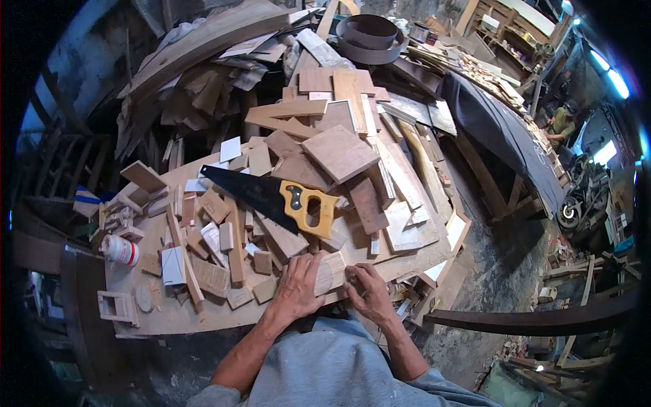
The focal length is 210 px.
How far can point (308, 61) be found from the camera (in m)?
0.76

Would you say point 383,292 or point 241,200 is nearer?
point 383,292

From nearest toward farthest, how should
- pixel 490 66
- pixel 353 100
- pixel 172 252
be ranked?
pixel 172 252 < pixel 353 100 < pixel 490 66

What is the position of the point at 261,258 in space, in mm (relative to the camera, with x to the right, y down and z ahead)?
(-157, 109, 447)

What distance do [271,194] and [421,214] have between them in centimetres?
38.2

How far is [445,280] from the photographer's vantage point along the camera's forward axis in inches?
49.81

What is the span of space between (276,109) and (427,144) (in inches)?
59.66

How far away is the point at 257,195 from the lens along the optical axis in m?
0.47

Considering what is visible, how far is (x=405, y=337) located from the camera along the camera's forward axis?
0.36 meters

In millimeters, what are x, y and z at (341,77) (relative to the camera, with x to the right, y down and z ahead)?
(42, -498, 669)

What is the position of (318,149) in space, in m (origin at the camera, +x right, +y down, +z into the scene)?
(-0.030, -0.146, 0.486)

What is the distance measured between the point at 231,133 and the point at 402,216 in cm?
91.5

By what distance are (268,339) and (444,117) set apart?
1350mm

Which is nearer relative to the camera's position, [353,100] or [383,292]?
[383,292]

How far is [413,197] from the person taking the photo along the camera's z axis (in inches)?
21.17

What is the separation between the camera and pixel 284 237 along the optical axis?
0.45m

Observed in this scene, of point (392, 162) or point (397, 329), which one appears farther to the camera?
point (392, 162)

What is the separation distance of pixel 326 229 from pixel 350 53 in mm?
1017

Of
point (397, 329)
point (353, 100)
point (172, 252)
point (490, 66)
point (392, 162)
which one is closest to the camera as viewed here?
point (397, 329)

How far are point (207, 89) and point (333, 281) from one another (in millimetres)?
856

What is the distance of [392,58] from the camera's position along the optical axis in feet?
2.99

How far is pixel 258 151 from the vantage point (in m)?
0.55

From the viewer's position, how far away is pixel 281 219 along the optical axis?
455mm
